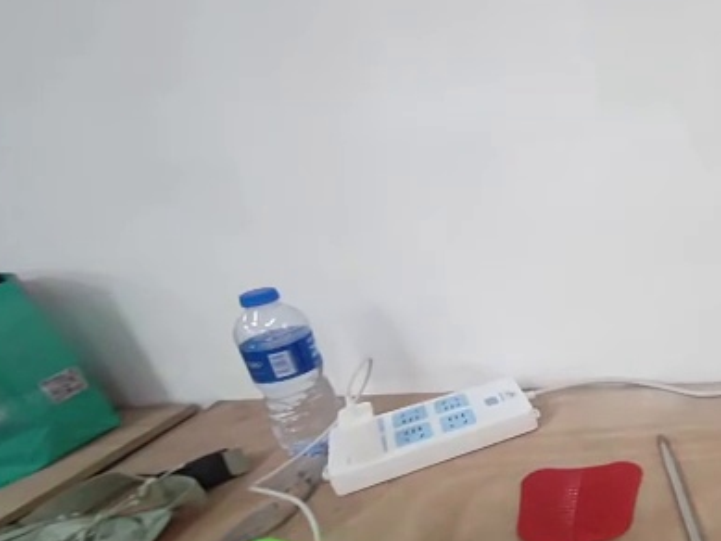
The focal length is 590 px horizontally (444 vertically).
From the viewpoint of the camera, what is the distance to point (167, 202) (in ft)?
2.859

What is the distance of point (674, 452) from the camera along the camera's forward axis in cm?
52.1

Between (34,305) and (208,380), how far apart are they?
23.3cm

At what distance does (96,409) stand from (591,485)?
0.677 m

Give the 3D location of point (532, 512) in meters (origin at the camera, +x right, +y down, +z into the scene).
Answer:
(0.140, 0.266, 0.525)

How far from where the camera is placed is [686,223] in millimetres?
539

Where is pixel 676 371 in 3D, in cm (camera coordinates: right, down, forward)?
(33.2, 16.2, 61.9)

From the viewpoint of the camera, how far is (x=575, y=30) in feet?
1.669

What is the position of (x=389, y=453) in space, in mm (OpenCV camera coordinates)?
(35, 229, 654)

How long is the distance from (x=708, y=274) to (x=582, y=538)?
32.2 cm

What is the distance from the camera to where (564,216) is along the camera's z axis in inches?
23.66

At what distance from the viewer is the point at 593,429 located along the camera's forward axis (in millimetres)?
604

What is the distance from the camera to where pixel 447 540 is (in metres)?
0.535

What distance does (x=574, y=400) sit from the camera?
0.667m

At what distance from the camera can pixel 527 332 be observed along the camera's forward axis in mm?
684
